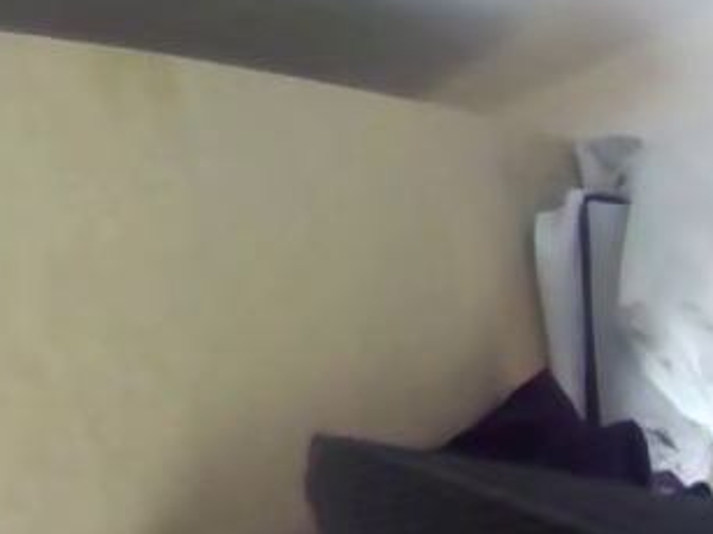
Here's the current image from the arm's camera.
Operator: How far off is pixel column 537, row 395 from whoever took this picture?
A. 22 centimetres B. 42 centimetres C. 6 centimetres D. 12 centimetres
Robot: B
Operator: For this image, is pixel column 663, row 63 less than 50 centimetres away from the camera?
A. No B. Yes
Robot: A
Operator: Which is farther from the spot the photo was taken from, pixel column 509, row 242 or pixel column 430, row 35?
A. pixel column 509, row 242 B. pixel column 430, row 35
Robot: B
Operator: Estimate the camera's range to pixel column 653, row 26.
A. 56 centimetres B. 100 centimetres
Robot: B
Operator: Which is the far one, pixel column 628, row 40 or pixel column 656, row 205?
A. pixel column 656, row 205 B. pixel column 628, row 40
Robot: B
